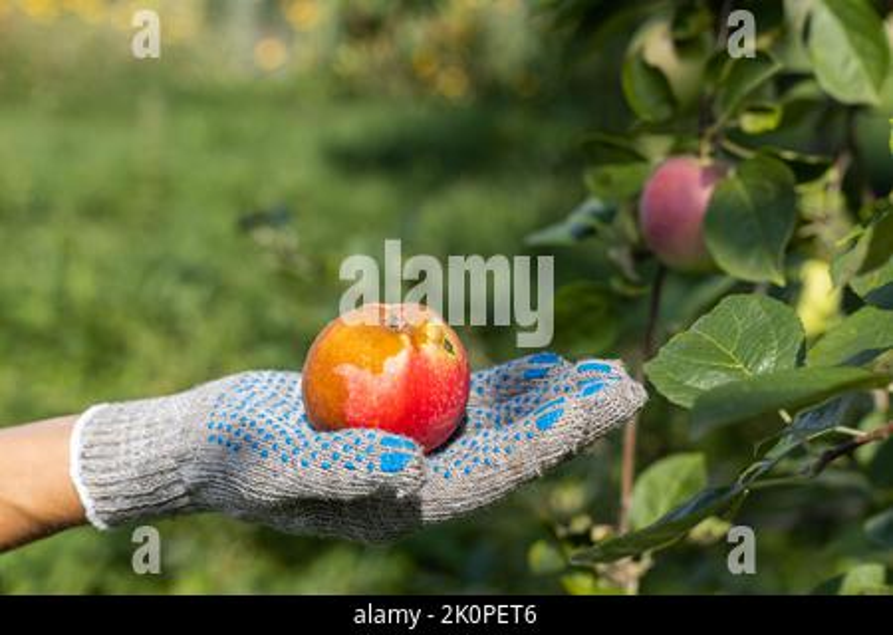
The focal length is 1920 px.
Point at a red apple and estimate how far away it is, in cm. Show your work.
Pixel: (387, 374)
Opposite edges: (304, 368), (469, 380)
Apparent size = √((469 − 304)² + (380 − 368)²) = 165 px
Real size ≈ 6.8 cm
Distance from the camera = focal length × real size ÷ apparent size = 1920 × 6.8 ÷ 165 = 79.1 cm
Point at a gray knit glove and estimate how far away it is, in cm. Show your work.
Pixel: (338, 469)
Opposite edges: (72, 477), (643, 401)
Apparent size = √((643 − 72)² + (477 − 401)²) = 576 px
Real size ≈ 23.4 cm
Distance from the camera = focal length × real size ÷ apparent size = 1920 × 23.4 ÷ 576 = 78.0 cm
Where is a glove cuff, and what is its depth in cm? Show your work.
Pixel: (126, 465)
Opposite edges: (96, 405), (153, 516)
Apparent size = √((153 − 96)² + (516 − 405)²) = 125 px
Real size ≈ 5.4 cm
Distance from the camera = focal length × real size ÷ apparent size = 1920 × 5.4 ÷ 125 = 82.9 cm
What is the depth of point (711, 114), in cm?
84.3
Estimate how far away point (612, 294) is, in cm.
88.3
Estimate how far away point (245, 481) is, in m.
0.772
